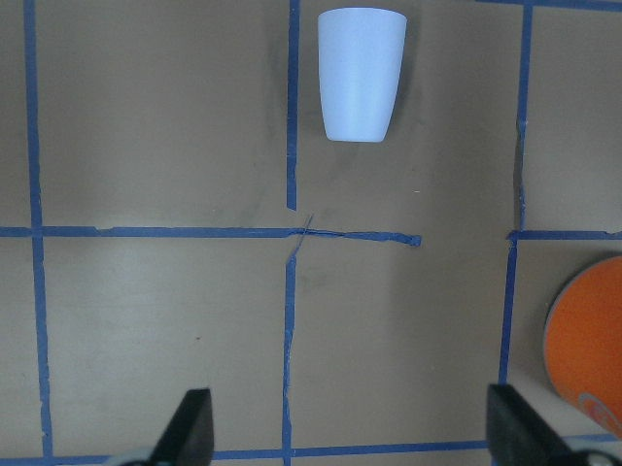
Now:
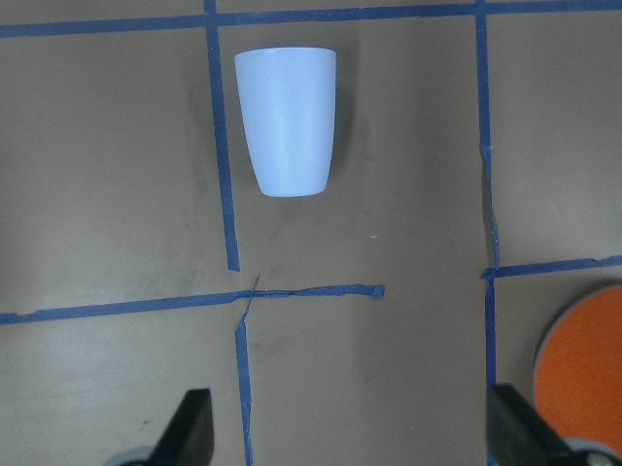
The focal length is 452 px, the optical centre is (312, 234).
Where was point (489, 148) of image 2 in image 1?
[524, 123]
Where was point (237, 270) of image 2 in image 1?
[294, 208]
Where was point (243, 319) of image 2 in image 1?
[294, 254]
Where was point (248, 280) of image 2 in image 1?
[302, 218]
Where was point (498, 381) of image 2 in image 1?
[513, 332]
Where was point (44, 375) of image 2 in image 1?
[113, 286]
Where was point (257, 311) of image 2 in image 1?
[307, 247]
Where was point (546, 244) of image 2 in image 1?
[566, 214]
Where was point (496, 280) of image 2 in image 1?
[519, 241]
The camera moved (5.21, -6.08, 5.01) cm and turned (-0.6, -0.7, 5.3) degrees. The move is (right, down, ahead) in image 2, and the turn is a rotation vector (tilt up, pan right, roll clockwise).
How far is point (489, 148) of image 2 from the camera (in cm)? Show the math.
Match in image 1: (524, 123)
Lens distortion: small
Corrected for the turn = (524, 123) rotated by (0.6, 0.7, -5.3) degrees = (520, 98)
Disparity in y = 98 - 148 = -50 px
Pixels from centre = 98 - 234 = -136 px
Depth = (focal length · move down - pixels from centre · move ahead) / disparity = (452 · (-6.08) - (-136) · 5.01) / (-50) = (-2748.16 - (-681.36)) / (-50) = -2066.8 / (-50) = 41.3 cm
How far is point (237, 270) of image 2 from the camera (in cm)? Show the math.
Match in image 1: (294, 208)
Lens distortion: small
Corrected for the turn = (294, 208) rotated by (0.6, 0.7, -5.3) degrees = (297, 205)
Disparity in y = 205 - 270 = -65 px
Pixels from centre = 205 - 234 = -29 px
Depth = (focal length · move down - pixels from centre · move ahead) / disparity = (452 · (-6.08) - (-29) · 5.01) / (-65) = (-2748.16 - (-145.29)) / (-65) = -2602.87 / (-65) = 40.0 cm
